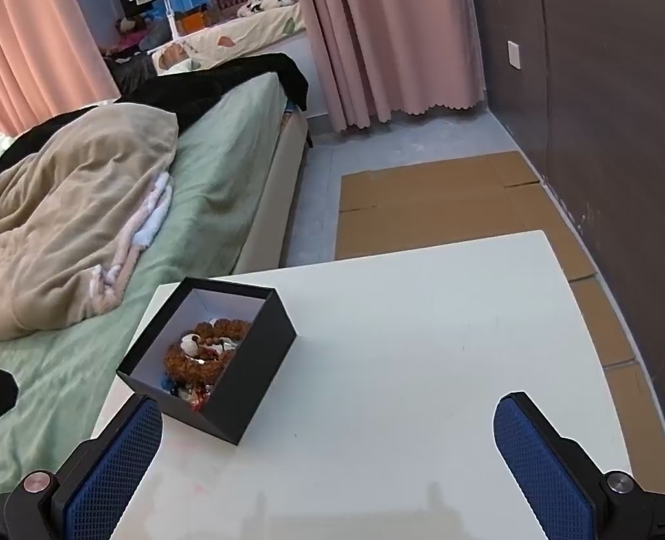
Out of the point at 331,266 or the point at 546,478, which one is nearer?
the point at 546,478

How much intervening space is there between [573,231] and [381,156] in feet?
2.651

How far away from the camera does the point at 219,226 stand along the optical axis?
69.2cm

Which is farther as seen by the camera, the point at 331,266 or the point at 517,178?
the point at 517,178

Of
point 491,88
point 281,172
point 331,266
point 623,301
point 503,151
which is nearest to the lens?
point 331,266

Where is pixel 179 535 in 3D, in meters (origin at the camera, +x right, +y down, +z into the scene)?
(-0.110, 0.190, 0.225)

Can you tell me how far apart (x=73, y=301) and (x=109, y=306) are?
0.063 metres

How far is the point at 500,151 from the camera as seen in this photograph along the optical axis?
134.5cm

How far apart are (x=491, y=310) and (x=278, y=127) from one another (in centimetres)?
101.6

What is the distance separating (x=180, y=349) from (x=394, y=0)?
151.8cm

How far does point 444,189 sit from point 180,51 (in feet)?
4.344

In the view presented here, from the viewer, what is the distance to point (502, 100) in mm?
1396

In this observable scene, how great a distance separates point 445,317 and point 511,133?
1344 millimetres

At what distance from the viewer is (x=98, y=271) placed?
18.26 inches

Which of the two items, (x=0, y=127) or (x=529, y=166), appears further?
(x=0, y=127)

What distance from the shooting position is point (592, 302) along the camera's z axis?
776mm

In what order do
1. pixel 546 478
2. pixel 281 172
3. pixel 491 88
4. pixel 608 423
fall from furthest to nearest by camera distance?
pixel 491 88
pixel 281 172
pixel 608 423
pixel 546 478

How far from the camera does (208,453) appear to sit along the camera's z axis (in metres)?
0.276

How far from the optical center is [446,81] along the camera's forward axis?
1503mm

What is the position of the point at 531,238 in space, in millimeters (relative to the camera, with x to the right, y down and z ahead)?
(194, -31, 353)

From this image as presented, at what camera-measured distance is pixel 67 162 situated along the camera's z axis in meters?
0.653

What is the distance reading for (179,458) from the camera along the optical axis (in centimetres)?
27.7

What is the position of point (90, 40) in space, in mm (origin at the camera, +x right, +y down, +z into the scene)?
(-1151, -1118, 1419)
